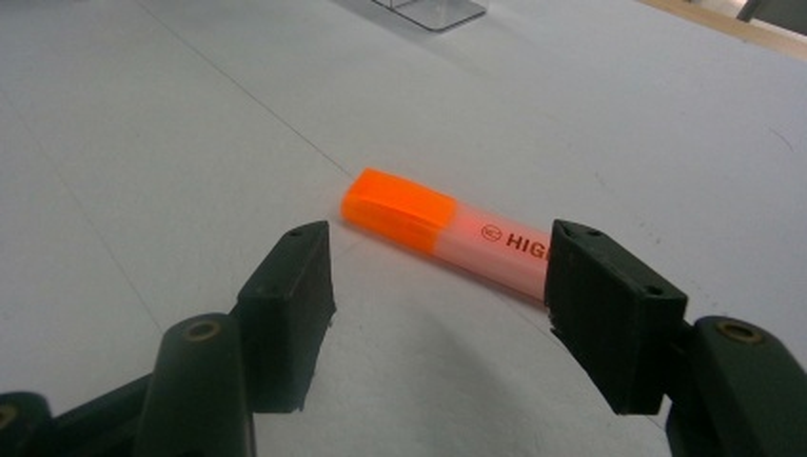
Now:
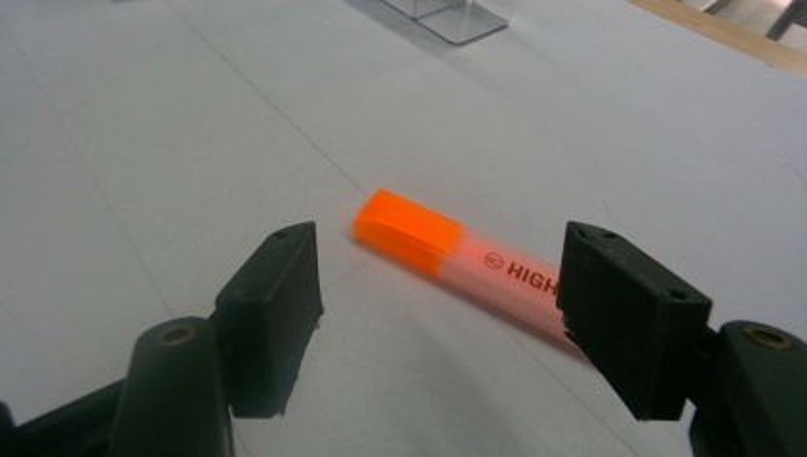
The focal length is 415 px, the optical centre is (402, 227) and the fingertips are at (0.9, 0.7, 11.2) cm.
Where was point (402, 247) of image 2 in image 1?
[394, 225]
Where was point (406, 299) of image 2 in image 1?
[401, 280]
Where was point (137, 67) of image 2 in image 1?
[105, 63]
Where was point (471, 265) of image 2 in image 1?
[467, 239]
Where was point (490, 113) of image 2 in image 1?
[474, 94]
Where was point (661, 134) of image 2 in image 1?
[647, 108]
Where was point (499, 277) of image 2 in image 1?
[498, 248]
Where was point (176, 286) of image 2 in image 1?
[153, 279]
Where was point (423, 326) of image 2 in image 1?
[421, 306]
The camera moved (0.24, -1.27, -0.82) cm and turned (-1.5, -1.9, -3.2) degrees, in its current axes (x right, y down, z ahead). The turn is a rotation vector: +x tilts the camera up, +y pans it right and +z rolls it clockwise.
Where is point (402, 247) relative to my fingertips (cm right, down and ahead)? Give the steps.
In image 1: (394, 225)
Lens distortion: small
With the camera's turn undone = (394, 225) rotated by (1.5, 1.9, 3.2) degrees = (408, 214)
Shift in y = 214 - 247 = -33 px
Pixels from centre = 214 - 227 = -13 px
Depth = (focal length · move down - pixels from centre · move ahead) / shift = (415 · (-1.27) - (-13) · (-0.82)) / (-33) = (-527.05 - 10.66) / (-33) = -537.71 / (-33) = 16.3 cm
Right of the camera = (x - centre x) · depth / focal length = (402 - 402) · 16.3 / 415 = 0.0 cm
Down from the camera = (y - centre y) · depth / focal length = (247 - 227) · 16.3 / 415 = 0.8 cm
From the fingertips = (right, down, depth) - fingertips = (0.0, 0.8, 16.3) - (0.9, 0.7, 11.2) = (-0.9, 0.1, 5.1) cm
Would the fingertips close on that exact spot? no
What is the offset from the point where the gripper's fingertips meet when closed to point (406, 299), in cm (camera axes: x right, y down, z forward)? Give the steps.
In image 1: (401, 280)
Lens distortion: small
With the camera's turn undone = (401, 280) rotated by (1.5, 1.9, 3.2) degrees = (412, 269)
Shift in y = 269 - 299 = -30 px
Pixels from centre = 269 - 227 = 42 px
Depth = (focal length · move down - pixels from centre · move ahead) / shift = (415 · (-1.27) - 42 · (-0.82)) / (-30) = (-527.05 - (-34.44)) / (-30) = -492.61 / (-30) = 16.4 cm
Right of the camera = (x - centre x) · depth / focal length = (406 - 402) · 16.4 / 415 = 0.2 cm
Down from the camera = (y - centre y) · depth / focal length = (299 - 227) · 16.4 / 415 = 2.8 cm
From the fingertips = (right, down, depth) - fingertips = (0.2, 2.8, 16.4) - (0.9, 0.7, 11.2) = (-0.7, 2.1, 5.2) cm
Would the fingertips close on that exact spot? no
